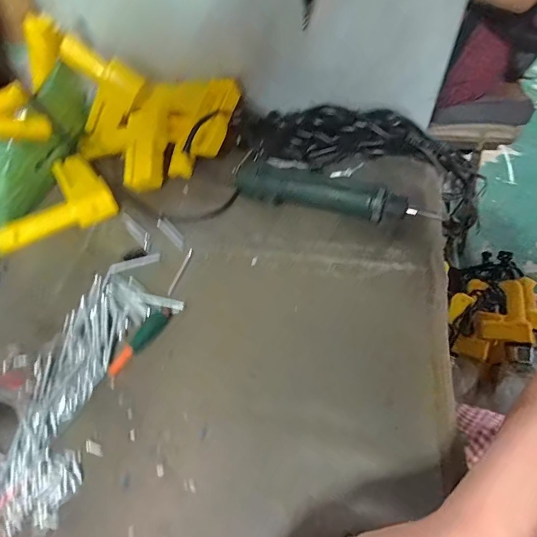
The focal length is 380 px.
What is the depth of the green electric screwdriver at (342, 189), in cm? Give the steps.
Edges: (234, 173), (442, 221)
Physical size across the line of sight ~ 25.7 cm
Apparent size = sqrt((442 - 234)**2 + (221 - 173)**2) = 213 px
Distance = focal length * physical size / apparent size = 380 * 25.7 / 213 = 45.8 cm
